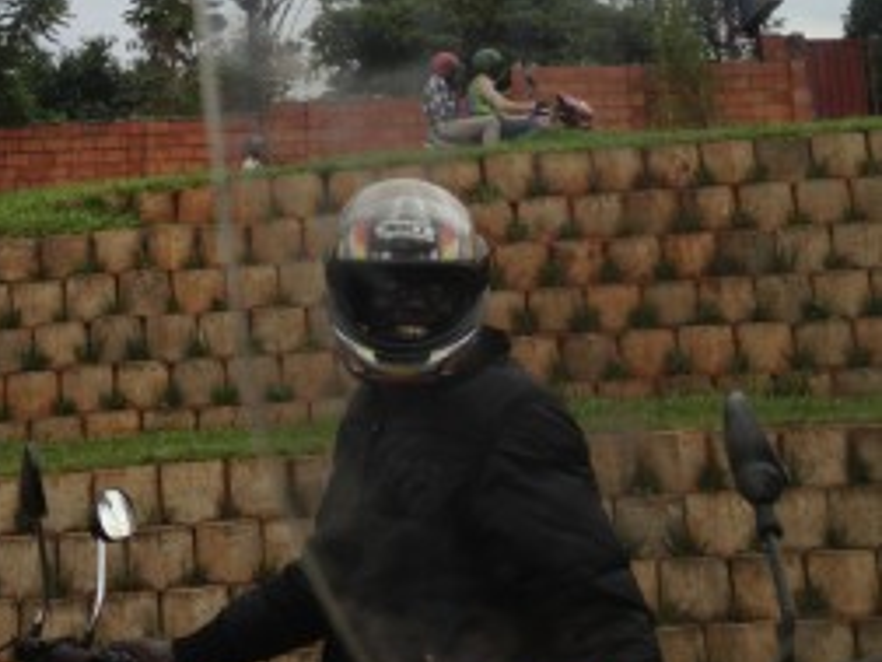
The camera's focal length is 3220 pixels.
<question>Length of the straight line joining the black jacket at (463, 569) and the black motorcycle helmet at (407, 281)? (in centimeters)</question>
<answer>46.7 cm</answer>
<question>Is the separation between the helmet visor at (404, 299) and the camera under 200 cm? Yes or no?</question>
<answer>no</answer>
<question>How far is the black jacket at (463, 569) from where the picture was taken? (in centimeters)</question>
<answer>416.5 cm from the camera.</answer>
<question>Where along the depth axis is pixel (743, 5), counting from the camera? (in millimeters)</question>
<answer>Close to 3803 mm.</answer>
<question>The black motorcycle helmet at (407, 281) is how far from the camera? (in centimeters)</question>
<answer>Roughly 447.2 cm.</answer>
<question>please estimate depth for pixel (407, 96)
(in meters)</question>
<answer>4.114 m from the camera.</answer>
